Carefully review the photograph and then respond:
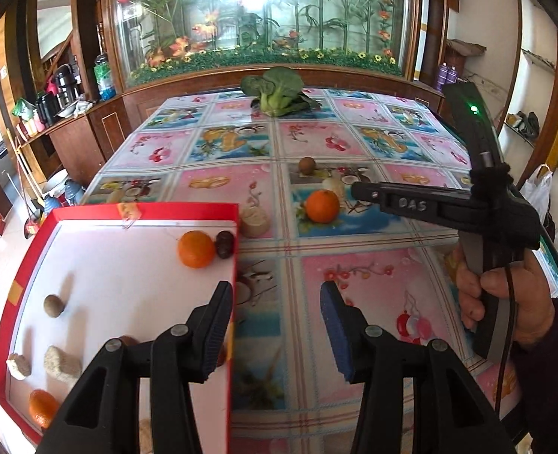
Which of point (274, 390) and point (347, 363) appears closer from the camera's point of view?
point (347, 363)

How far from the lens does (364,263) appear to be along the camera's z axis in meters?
0.193

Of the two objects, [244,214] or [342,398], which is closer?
[342,398]

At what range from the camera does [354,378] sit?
61mm

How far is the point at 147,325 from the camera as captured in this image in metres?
0.143

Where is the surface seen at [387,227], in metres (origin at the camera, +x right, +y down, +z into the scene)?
(0.113, 0.001, 0.221)

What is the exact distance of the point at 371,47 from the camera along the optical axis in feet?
3.255

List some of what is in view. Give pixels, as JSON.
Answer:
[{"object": "red-rimmed tray", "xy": [232, 222]}]

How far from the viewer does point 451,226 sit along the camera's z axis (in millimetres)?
108

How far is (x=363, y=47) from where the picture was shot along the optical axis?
0.996 metres

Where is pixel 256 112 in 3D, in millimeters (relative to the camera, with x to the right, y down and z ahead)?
(-47, -237, 435)

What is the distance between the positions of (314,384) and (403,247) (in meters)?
0.152

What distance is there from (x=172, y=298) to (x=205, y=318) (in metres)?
0.098

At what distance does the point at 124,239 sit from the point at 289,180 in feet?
0.646

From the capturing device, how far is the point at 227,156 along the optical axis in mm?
309

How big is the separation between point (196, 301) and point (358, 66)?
56.59 inches

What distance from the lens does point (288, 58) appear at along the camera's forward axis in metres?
1.016

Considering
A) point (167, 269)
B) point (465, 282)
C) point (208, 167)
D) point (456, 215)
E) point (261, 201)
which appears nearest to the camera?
point (456, 215)
